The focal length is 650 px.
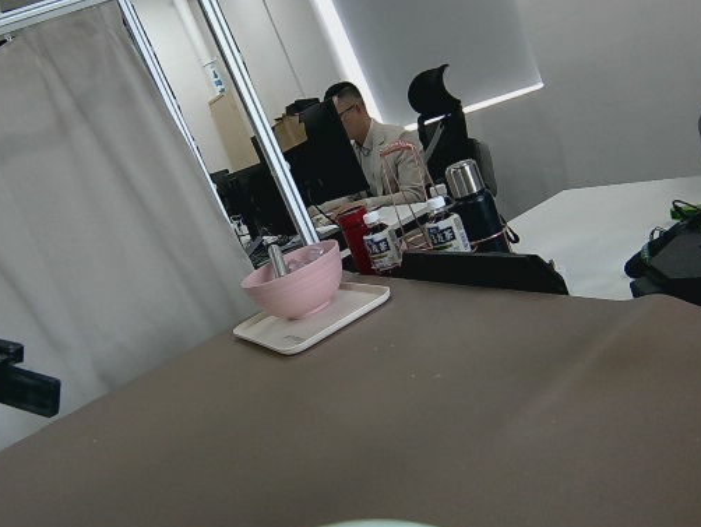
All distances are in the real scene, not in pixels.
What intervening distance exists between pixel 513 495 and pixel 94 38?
1.745 metres

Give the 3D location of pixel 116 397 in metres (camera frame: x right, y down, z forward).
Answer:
(-0.438, 0.251, 1.189)

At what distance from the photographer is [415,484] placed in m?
0.564

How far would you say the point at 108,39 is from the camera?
5.922ft

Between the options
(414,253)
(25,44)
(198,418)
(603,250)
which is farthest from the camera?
(25,44)

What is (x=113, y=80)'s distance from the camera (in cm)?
181.5

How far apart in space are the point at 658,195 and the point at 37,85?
5.196 ft

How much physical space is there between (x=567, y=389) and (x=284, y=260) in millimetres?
719

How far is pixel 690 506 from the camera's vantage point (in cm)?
42.1

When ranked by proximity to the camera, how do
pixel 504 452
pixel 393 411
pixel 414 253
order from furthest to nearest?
pixel 414 253, pixel 393 411, pixel 504 452

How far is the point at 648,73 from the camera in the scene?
2.789 metres

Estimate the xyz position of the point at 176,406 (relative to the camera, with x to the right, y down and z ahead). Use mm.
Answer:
(-274, 225, 1005)

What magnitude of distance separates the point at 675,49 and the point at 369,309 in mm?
2230

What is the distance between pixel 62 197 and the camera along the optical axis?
1.764 metres

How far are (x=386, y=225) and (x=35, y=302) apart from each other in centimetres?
104.6

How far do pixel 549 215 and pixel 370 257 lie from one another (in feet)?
1.697

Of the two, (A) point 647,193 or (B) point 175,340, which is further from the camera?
(B) point 175,340

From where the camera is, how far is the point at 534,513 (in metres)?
0.471

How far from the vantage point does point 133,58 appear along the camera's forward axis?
1843 mm

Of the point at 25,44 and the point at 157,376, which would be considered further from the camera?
the point at 25,44

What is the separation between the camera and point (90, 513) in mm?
762

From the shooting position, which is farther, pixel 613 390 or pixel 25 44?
pixel 25 44

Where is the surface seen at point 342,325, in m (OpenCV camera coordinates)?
(-0.013, 0.099, 1.044)
